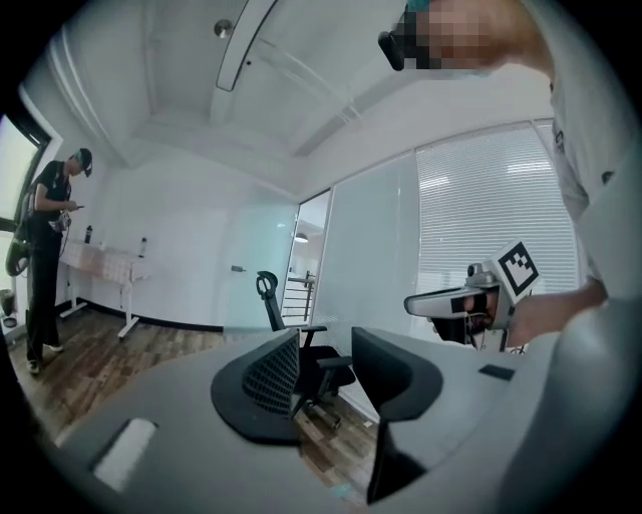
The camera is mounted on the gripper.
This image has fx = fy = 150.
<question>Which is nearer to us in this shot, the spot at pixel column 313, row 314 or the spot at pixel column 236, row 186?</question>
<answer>The spot at pixel column 313, row 314</answer>
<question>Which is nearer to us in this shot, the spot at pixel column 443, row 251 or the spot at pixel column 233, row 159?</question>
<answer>The spot at pixel column 443, row 251</answer>
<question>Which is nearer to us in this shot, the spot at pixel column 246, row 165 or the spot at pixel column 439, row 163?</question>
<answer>The spot at pixel column 439, row 163</answer>
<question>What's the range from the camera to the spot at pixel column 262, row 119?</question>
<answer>Approx. 2.02 m</answer>
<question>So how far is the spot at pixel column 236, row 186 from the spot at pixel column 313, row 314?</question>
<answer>Approx. 2.22 m</answer>
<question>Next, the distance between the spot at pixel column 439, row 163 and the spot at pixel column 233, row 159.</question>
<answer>Approx. 2.79 m</answer>
